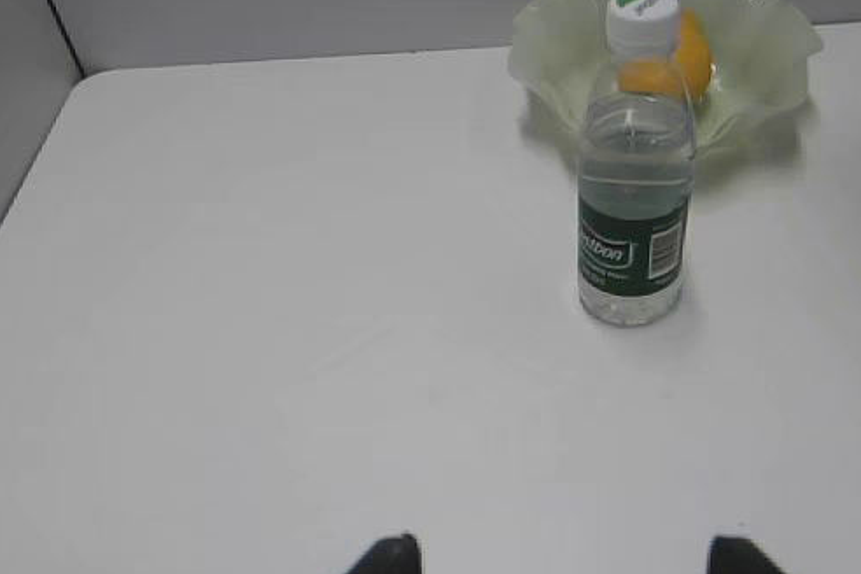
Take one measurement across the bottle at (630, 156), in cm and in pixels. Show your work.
Actual span ≈ 5.4 cm
Endpoints: (578, 156), (692, 156)
Span in the image = 692 - 578 = 114 px
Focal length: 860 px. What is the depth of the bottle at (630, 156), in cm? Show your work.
Distance from the camera = focal length · actual span / span in the image = 860 · 5.4 / 114 = 40.7 cm
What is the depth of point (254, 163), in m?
0.593
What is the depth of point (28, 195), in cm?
57.4
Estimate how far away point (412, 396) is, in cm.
45.2
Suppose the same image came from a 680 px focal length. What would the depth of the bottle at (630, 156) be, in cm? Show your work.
Distance from the camera = focal length · actual span / span in the image = 680 · 5.4 / 114 = 32.2 cm
